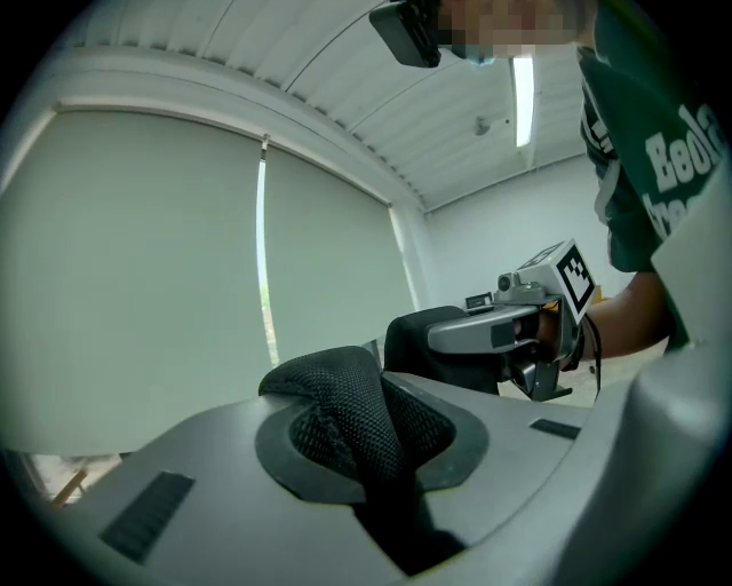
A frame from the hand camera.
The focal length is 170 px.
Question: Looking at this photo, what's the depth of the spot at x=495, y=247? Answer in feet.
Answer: 9.0

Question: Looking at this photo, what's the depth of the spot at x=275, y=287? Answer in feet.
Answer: 3.3

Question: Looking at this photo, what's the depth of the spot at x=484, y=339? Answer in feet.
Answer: 0.4

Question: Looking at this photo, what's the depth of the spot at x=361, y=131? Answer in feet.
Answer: 5.3

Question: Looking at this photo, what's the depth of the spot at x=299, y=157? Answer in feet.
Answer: 4.7

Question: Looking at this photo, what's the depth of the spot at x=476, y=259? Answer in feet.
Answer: 9.8

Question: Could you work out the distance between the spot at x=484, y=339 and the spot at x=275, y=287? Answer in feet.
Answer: 3.7

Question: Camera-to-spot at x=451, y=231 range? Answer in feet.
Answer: 10.7

